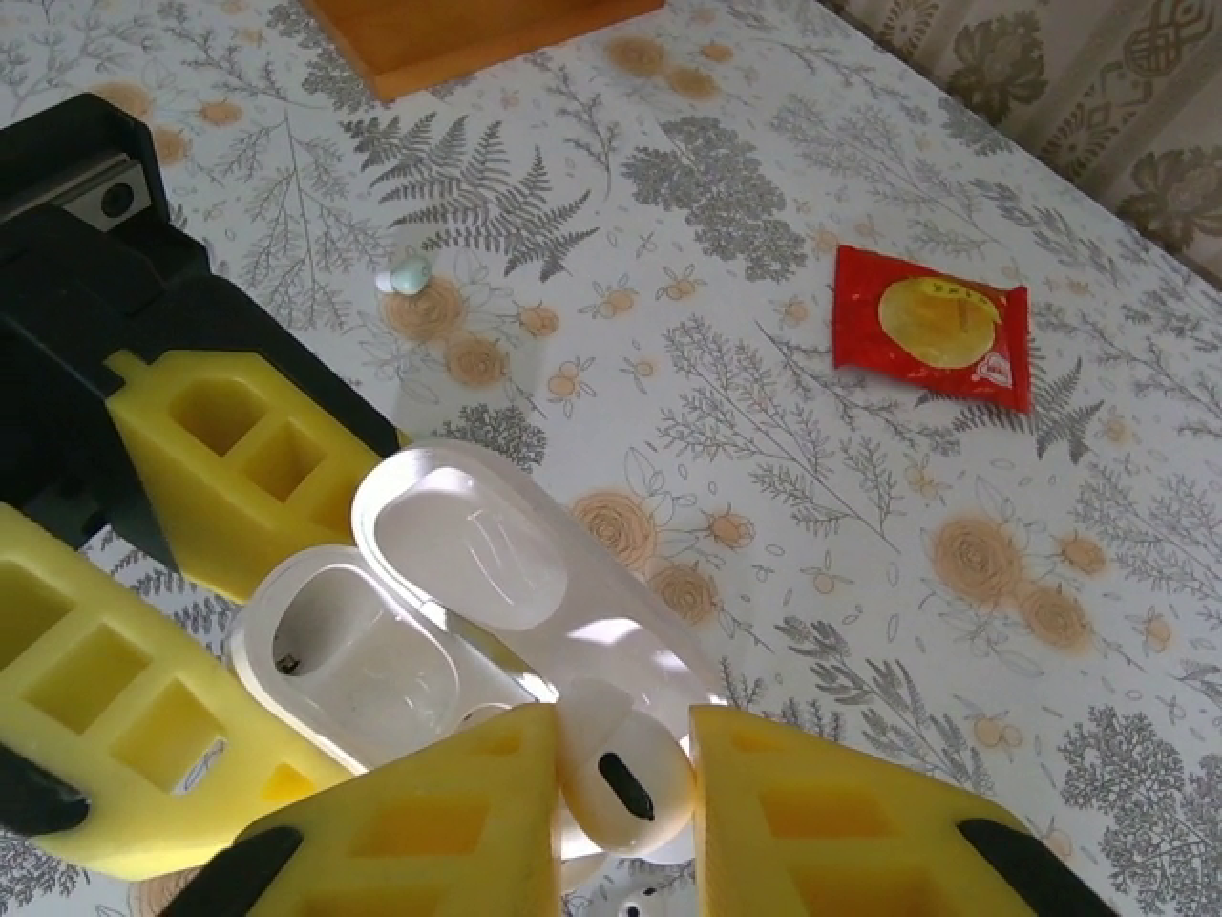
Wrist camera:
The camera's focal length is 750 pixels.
- In the camera view, does sliding the earbud at (625, 772) toward the red packet at (930, 329) mean moving it left or right?
(A) left
(B) right
- B
- If this photo were rotated 90 degrees clockwise, would the red packet at (930, 329) be above or below the earbud at (625, 772)?
(A) below
(B) above
- A
- If the screen darkens row by row starting at the bottom, which of the red packet at (930, 329) or the earbud at (625, 772) goes dark first?
(A) the earbud
(B) the red packet
- A
- Switching sharp focus from the earbud at (625, 772) to the red packet at (930, 329), should the focus distance move nearer or farther?
(A) nearer
(B) farther
- B
- If a gradient fades the image to black at its top edge, which of the red packet at (930, 329) or the earbud at (625, 772) would be dimmed more?
(A) the red packet
(B) the earbud
- A
